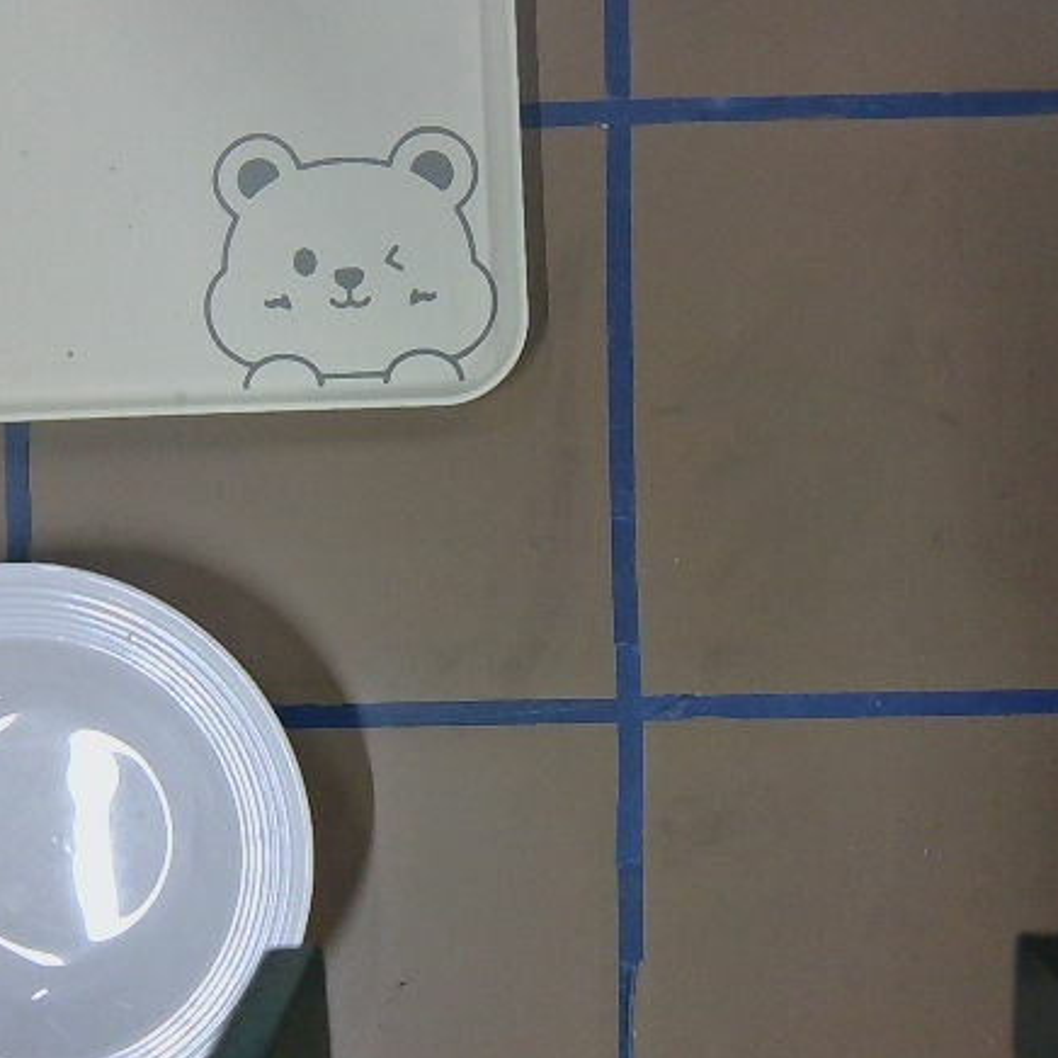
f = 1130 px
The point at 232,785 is 25 mm above the table.
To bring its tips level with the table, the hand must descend 293 mm.
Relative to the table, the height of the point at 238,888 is 21 mm.
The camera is 452 mm above the table.
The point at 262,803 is 27 mm above the table.
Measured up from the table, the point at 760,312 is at 0 mm.
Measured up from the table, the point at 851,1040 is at 0 mm.
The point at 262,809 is 27 mm above the table.
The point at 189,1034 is 23 mm above the table.
